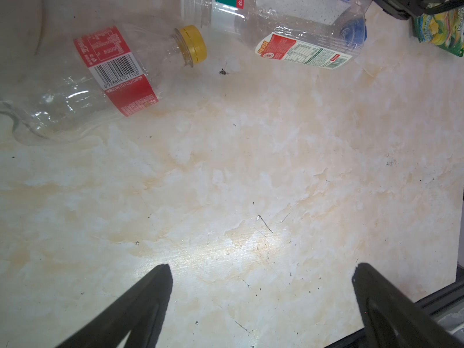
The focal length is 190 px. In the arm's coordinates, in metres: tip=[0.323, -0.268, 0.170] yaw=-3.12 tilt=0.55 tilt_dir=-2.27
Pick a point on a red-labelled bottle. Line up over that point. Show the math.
Red-labelled bottle: at (112, 76)
Where the gripper would land: (211, 201)
Offset right in the picture ≈ -0.080 m
Offset up in the picture ≈ 0.112 m
Picture right, in the arm's axes = (cos(yaw), sin(yaw)) = (cos(-3.12), sin(-3.12)) = (-1.000, -0.022)
Picture up, in the arm's axes = (-sin(yaw), cos(yaw)) = (0.022, -1.000)
Move = offset right * picture right + offset up * picture up = -0.080 * (-1.000, -0.022) + 0.112 * (0.022, -1.000) = (0.082, -0.110) m
Goal = tip + move = (0.323, -0.268) + (0.082, -0.110) = (0.405, -0.378) m
Distance to move = sqrt(0.082^2 + (-0.110)^2) = 0.137 m
Lined up already (within 0.02 m)? 0.137 >= 0.02, so no
